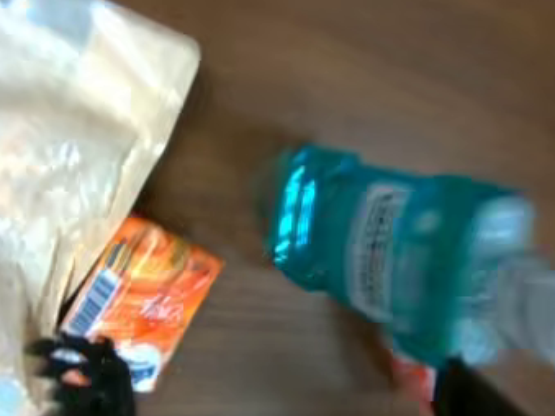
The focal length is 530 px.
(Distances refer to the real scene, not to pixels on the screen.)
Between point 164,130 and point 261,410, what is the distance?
17.7cm

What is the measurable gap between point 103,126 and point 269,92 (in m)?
0.091

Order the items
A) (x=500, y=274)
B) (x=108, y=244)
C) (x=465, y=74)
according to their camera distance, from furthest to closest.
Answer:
(x=465, y=74) > (x=108, y=244) > (x=500, y=274)

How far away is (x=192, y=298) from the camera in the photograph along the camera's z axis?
24.6 centimetres

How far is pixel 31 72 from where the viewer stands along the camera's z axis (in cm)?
19.7

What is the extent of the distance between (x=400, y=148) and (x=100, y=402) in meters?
0.266

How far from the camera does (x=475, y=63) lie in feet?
1.081

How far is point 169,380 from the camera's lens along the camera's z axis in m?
0.280

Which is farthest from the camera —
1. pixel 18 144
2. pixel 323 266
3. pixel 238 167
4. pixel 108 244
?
pixel 238 167

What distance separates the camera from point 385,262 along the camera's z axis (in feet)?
0.669

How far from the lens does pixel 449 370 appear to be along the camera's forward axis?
0.087 meters

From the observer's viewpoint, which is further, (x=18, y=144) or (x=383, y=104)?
(x=383, y=104)

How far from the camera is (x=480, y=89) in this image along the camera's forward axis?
13.21 inches

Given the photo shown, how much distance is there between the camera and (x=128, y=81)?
209 millimetres

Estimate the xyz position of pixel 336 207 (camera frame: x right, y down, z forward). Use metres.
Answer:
(0.027, 0.000, 0.238)

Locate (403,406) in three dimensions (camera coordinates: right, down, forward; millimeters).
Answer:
(87, 137, 366)

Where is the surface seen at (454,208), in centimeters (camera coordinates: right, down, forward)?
(6.1, 0.0, 18.1)

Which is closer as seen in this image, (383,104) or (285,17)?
(285,17)

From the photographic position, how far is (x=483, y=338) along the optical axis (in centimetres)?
17.9

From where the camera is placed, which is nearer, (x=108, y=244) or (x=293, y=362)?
(x=108, y=244)

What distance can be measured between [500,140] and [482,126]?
2.1 cm

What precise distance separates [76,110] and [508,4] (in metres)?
0.273

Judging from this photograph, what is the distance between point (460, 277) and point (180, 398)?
0.176 m
